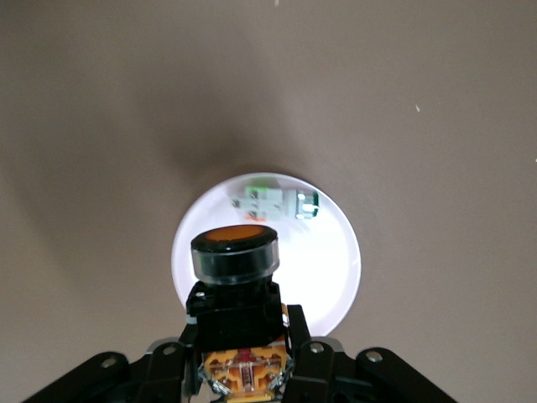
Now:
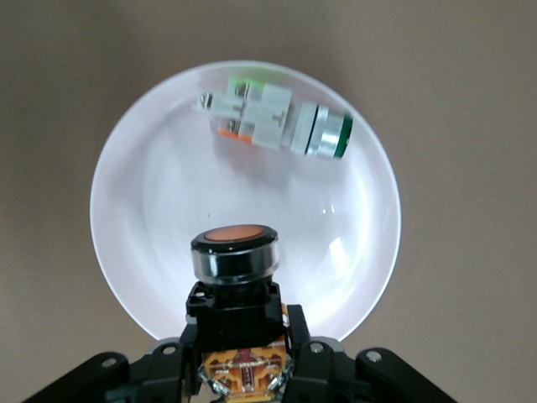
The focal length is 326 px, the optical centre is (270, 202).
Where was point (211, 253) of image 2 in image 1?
moved
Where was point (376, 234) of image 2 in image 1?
[347, 254]
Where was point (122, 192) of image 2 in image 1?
[190, 261]
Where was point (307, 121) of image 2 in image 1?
[293, 201]
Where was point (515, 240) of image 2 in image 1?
[429, 239]
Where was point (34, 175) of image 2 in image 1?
[130, 261]
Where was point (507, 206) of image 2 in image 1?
[419, 220]
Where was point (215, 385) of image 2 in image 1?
moved
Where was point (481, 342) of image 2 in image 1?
[425, 303]
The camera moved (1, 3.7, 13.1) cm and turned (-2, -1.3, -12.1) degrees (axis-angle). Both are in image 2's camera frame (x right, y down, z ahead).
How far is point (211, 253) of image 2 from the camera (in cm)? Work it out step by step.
Match in image 1: it moved, so can't triangulate
Depth by eye: about 12.6 cm
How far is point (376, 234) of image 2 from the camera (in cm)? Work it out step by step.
Match in image 1: (347, 254)
Lens distortion: small
With the camera's turn undone = (347, 254) rotated by (2, 1.3, 12.1) degrees = (343, 258)
Parallax in x = 343 - 376 = -33 px
Pixels from centre = 343 - 270 = 73 px
Depth = (focal length * move right - pixels from centre * move ahead) / parallax = (326 * 1 - 73 * 13.1) / (-33) = (326 - 956.3) / (-33) = -630.3 / (-33) = 19.1 cm
